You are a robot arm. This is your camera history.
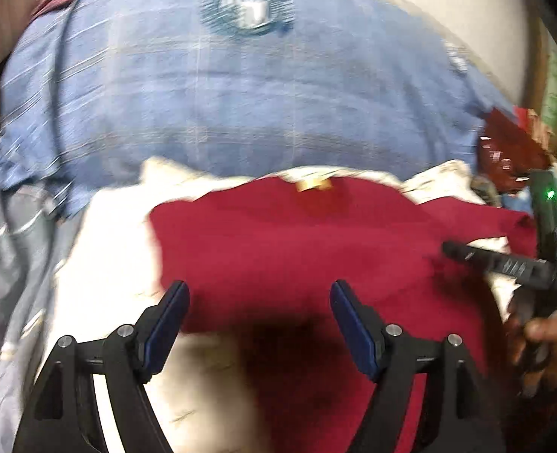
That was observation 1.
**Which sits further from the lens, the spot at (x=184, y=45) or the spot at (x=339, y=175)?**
spot at (x=339, y=175)

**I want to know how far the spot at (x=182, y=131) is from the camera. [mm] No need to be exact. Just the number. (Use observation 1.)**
308

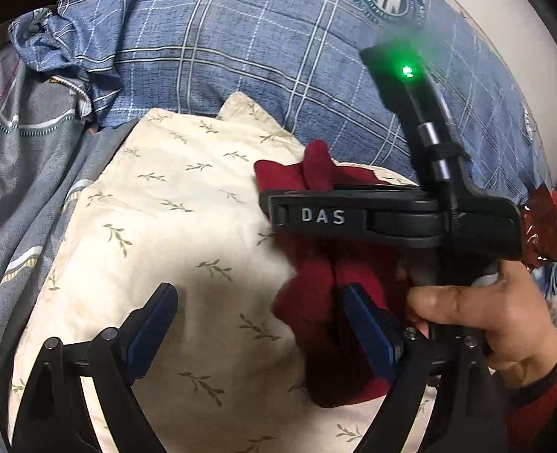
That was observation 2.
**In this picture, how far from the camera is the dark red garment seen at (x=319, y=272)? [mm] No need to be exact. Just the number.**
136

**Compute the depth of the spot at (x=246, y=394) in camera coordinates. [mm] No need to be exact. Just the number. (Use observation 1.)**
150

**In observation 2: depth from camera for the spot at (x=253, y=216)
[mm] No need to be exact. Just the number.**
173

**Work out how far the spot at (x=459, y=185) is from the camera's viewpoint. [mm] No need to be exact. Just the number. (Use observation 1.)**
465

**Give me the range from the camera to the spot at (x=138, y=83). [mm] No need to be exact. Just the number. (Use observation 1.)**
259

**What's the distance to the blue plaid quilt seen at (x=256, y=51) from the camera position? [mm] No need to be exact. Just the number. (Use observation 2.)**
222

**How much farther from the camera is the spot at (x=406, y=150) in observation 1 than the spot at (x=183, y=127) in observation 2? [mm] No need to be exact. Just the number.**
187

